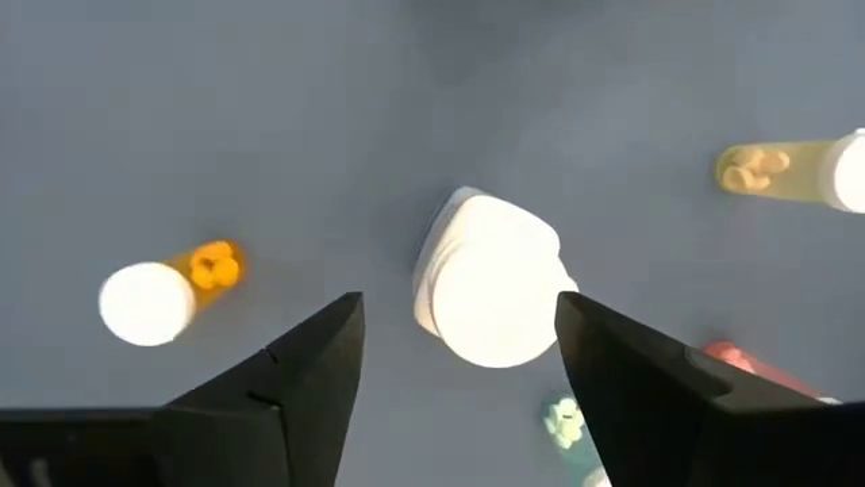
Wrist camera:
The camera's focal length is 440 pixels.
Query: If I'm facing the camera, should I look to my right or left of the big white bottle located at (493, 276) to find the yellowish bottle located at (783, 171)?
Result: Left
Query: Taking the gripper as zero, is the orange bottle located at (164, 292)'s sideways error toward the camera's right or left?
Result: Left
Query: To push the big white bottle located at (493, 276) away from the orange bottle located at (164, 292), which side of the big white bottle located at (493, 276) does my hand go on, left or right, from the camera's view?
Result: Left
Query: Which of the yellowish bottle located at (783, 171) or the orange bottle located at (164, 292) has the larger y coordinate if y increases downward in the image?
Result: The orange bottle
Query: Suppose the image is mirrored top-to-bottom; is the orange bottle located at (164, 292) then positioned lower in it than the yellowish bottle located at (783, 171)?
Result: No
